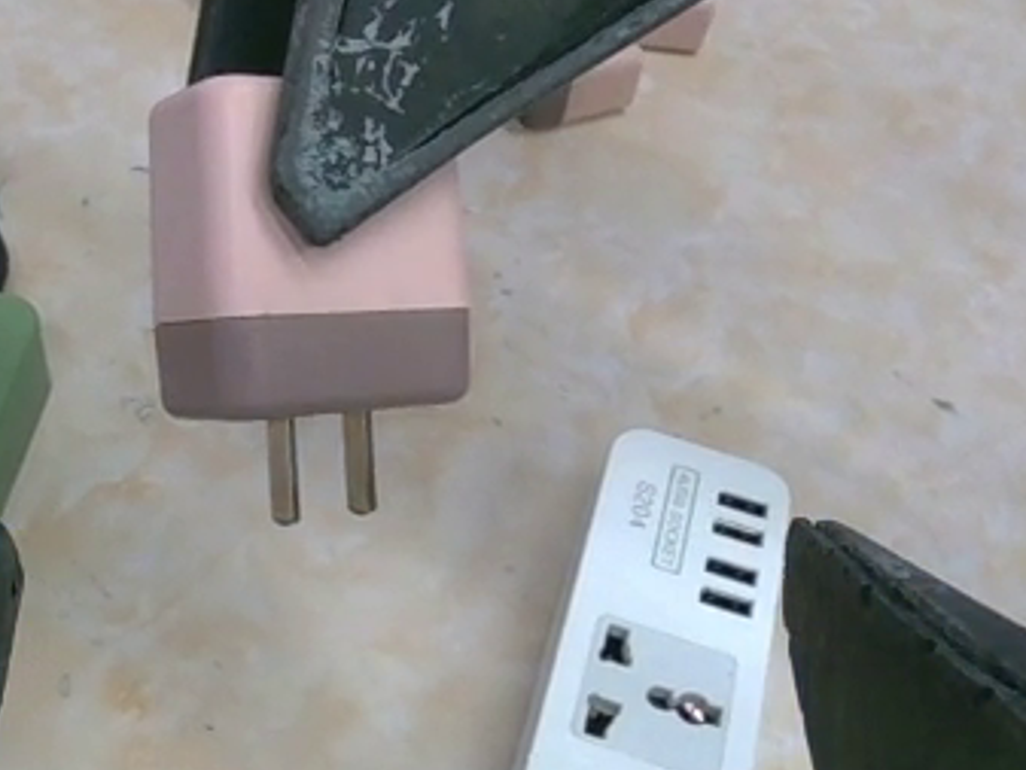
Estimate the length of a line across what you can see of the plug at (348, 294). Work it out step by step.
Physical size ≈ 4.3 cm
Opposite edges: (153, 302), (466, 290)
Size in pixels = sqrt((466 - 153)^2 + (302 - 290)^2) = 313 px
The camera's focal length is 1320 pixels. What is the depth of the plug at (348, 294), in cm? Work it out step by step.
Depth = focal length * physical size / size in pixels = 1320 * 4.3 / 313 = 18.1 cm
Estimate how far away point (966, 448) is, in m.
0.401
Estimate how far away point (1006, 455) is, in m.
0.400
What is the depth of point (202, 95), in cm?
17.1
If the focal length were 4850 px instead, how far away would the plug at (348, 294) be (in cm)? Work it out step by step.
Depth = focal length * physical size / size in pixels = 4850 * 4.3 / 313 = 66.6 cm
